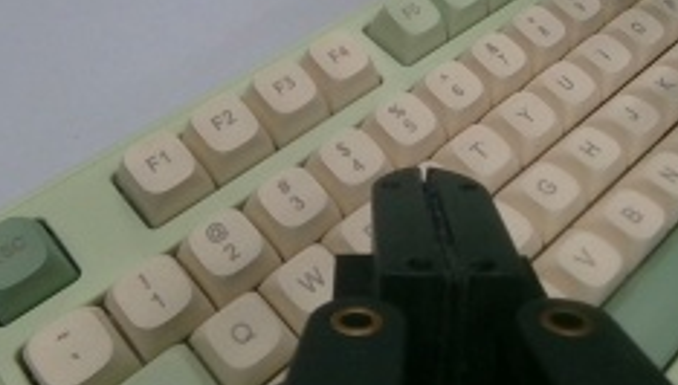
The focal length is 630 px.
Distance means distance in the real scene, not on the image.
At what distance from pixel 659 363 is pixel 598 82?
0.274 feet

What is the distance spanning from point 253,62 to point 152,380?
0.13 meters

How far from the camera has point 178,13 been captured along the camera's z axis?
0.792 feet

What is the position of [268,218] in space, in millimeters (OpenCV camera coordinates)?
(-16, 6, 147)

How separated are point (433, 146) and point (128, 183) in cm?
7.7

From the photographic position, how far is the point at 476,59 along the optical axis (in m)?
0.18

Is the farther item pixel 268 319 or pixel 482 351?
pixel 268 319

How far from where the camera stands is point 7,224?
139 mm

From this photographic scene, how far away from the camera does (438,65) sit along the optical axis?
17.5cm

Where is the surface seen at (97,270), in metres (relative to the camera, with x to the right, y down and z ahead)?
(-0.055, 0.018, 0.145)

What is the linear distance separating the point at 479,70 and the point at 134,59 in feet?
0.41

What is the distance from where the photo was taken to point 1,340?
135 millimetres

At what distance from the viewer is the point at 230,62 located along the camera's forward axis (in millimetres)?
226

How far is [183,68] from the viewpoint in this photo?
22.4 cm

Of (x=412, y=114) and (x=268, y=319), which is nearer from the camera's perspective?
(x=268, y=319)

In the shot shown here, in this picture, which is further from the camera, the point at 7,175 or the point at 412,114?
the point at 7,175

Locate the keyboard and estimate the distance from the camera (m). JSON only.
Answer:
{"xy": [551, 99], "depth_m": 0.176}

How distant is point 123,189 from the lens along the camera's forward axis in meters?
0.16
